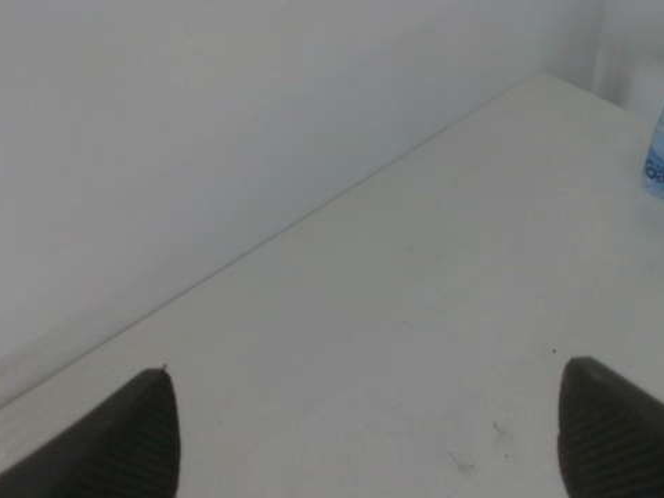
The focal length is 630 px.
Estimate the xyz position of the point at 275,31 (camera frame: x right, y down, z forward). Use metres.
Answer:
(-0.056, -0.219, 0.633)

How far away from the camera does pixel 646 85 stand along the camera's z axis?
3.117 feet

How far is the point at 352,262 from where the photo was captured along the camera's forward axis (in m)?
0.753

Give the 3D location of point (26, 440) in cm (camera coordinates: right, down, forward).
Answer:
(-31.5, 19.8, 65.9)

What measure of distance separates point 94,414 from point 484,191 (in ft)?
2.405

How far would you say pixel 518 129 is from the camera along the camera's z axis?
0.858 m

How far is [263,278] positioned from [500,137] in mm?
378

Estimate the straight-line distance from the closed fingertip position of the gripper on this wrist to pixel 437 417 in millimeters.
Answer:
502

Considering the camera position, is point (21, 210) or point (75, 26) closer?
point (75, 26)

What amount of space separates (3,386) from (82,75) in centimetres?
34.4

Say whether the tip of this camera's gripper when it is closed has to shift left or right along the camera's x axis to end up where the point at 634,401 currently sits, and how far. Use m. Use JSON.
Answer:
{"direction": "right", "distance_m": 0.040}

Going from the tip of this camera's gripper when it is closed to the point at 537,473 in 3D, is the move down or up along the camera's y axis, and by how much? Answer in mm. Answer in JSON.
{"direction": "down", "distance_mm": 164}

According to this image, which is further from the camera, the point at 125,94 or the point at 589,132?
the point at 589,132

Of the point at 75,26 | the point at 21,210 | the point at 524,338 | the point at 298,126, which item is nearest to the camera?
the point at 75,26

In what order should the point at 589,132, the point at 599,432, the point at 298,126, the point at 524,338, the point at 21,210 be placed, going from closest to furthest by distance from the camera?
the point at 599,432, the point at 21,210, the point at 524,338, the point at 298,126, the point at 589,132

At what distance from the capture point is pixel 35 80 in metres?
0.519

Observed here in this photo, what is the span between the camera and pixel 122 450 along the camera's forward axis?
0.094m

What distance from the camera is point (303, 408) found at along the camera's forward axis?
24.80 inches

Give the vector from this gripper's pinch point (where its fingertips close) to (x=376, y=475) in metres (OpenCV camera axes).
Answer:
(0.034, 0.174, 0.449)

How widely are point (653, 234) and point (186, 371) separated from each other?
53.3cm

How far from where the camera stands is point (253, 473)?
0.593 meters

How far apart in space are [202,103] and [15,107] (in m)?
0.169

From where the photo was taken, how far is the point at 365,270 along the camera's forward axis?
0.738m

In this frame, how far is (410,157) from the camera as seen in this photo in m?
0.862

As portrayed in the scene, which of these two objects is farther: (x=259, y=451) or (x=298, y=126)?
(x=298, y=126)

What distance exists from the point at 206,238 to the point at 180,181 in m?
0.089

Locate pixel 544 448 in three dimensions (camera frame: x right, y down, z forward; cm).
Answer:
(18.9, 17.8, 55.5)
